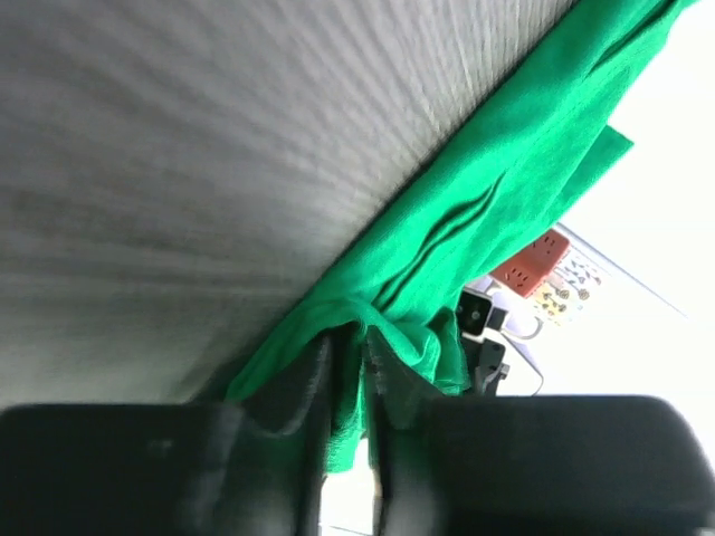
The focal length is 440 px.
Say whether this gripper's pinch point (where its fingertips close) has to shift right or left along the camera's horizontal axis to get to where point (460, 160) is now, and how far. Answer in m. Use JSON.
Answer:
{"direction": "right", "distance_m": 0.035}

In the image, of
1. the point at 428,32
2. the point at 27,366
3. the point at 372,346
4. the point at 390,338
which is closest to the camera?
the point at 27,366

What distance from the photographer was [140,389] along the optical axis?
0.307 ft

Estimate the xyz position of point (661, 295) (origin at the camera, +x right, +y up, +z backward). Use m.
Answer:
(0.522, -0.043, -0.747)

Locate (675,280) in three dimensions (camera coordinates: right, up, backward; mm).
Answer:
(482, -16, -660)

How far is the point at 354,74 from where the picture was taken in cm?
7.6

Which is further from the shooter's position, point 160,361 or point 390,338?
point 390,338

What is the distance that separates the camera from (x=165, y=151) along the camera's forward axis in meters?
0.06

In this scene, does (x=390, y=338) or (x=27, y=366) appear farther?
(x=390, y=338)

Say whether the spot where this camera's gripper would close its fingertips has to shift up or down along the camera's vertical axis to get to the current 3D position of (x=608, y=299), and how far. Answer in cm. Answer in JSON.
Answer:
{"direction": "down", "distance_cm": 3.5}

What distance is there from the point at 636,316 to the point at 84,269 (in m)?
0.89

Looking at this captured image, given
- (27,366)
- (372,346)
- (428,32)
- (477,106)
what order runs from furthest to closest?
(477,106) > (372,346) > (428,32) > (27,366)

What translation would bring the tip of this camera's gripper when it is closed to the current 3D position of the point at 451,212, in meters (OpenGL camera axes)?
(0.038, 0.040, -0.014)

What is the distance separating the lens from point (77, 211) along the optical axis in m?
0.05

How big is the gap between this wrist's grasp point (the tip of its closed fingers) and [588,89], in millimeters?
125

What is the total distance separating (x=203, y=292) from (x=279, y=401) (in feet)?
0.09

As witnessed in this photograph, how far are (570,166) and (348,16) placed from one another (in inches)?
6.34

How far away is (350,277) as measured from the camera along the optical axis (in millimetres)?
137

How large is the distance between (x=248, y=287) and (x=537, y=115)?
0.335 ft

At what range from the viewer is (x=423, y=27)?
0.08m

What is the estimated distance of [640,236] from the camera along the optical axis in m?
0.61

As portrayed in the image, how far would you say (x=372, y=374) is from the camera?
0.315 feet

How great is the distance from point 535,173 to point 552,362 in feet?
2.35

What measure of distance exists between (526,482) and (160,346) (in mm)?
78

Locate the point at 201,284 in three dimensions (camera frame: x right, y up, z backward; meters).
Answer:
(-0.030, -0.003, -0.084)

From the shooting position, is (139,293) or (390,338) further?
(390,338)

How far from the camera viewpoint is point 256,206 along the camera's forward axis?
0.08 m
